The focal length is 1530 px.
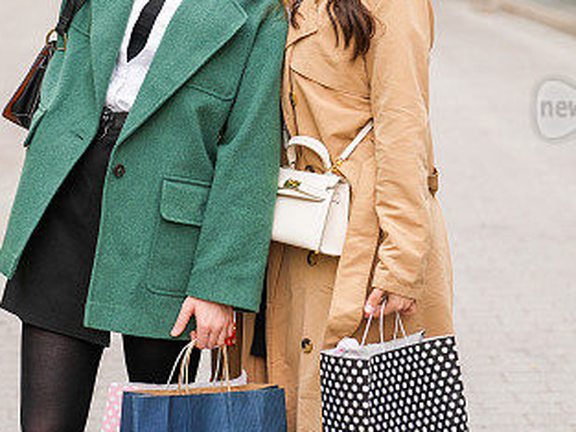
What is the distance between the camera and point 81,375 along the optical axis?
330cm

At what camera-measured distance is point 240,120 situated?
309cm

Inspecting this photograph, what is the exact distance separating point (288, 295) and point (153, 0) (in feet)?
2.22

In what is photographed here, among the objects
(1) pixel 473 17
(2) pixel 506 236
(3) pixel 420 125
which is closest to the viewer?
(3) pixel 420 125

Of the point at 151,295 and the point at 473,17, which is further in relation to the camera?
the point at 473,17

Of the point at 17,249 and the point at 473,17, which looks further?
the point at 473,17

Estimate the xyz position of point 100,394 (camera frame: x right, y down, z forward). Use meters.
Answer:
(-0.66, 0.63, 5.44)

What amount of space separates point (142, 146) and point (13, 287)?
46 cm

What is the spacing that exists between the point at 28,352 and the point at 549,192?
21.1ft

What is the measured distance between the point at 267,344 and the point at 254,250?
0.26 meters

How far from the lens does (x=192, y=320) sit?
313cm

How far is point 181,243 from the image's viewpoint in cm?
313

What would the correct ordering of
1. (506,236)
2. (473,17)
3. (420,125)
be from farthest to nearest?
(473,17) → (506,236) → (420,125)

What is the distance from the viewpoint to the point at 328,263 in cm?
312

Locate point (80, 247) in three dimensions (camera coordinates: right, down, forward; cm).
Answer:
(-44, 7, 322)

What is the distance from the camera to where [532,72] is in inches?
617

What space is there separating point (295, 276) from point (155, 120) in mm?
433

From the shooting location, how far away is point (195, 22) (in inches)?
121

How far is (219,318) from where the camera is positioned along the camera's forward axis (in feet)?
10.1

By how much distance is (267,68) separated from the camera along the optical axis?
310cm

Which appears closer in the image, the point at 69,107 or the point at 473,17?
the point at 69,107

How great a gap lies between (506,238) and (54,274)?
5105 millimetres

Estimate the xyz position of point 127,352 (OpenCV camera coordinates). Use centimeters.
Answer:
(-35, 30, 335)
